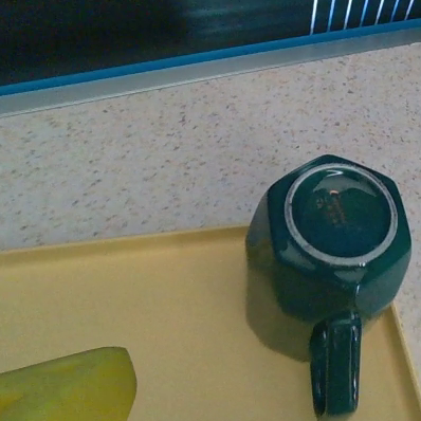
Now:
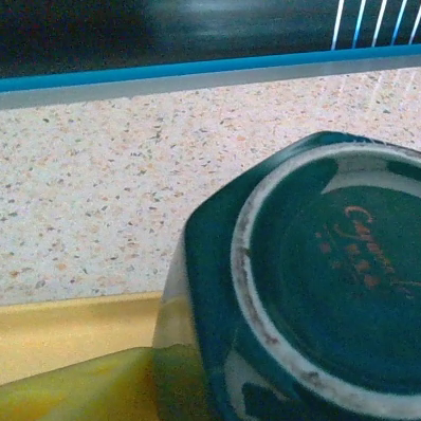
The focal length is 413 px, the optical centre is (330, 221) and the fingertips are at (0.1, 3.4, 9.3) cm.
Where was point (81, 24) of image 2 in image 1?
[116, 32]
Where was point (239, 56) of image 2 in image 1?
[237, 45]
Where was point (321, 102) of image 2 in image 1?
[300, 86]
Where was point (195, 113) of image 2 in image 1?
[207, 100]
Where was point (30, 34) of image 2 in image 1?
[78, 42]
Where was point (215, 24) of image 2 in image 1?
[218, 24]
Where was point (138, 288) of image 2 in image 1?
[183, 226]
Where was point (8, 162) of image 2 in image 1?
[87, 144]
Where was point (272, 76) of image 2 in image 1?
[263, 62]
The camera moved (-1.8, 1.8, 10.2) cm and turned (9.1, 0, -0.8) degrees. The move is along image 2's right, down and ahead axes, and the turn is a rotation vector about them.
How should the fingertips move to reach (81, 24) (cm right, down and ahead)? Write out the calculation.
Same point in image 1: (116, 32)
Lens distortion: small
Corrected for the turn = (116, 32) rotated by (-9.1, 0, 0.8) degrees = (130, 104)
Parallax in y = 104 - 24 = 80 px
Pixels from centre = 104 - 221 = -117 px
Depth = (focal length · move down - pixels from centre · move ahead) / parallax = (413 · 1.8 - (-117) · 10.2) / 80 = (743.4 - (-1193.4)) / 80 = 1936.8 / 80 = 24.2 cm
Right of the camera ≈ -14.8 cm
Down from the camera ≈ -11.6 cm
Offset = (right, down, depth) - fingertips = (-14.8, -11.6, 24.2) - (0.1, 3.4, 9.3) = (-14.9, -15.0, 14.9) cm
Between the fingers? no
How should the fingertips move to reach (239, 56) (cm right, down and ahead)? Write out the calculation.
Same point in image 1: (237, 45)
Lens distortion: small
Corrected for the turn = (237, 45) rotated by (-9.1, 0, 0.8) degrees = (244, 117)
Parallax in y = 117 - 56 = 61 px
Pixels from centre = 117 - 221 = -104 px
Depth = (focal length · move down - pixels from centre · move ahead) / parallax = (413 · 1.8 - (-104) · 10.2) / 61 = (743.4 - (-1060.8)) / 61 = 1804.2 / 61 = 29.6 cm
Right of the camera = (x - centre x) · depth / focal length = (239 - 330) · 29.6 / 413 = -6.5 cm
Down from the camera = (y - centre y) · depth / focal length = (56 - 221) · 29.6 / 413 = -11.8 cm
Offset = (right, down, depth) - fingertips = (-6.5, -11.8, 29.6) - (0.1, 3.4, 9.3) = (-6.6, -15.2, 20.3) cm
Between the fingers? no
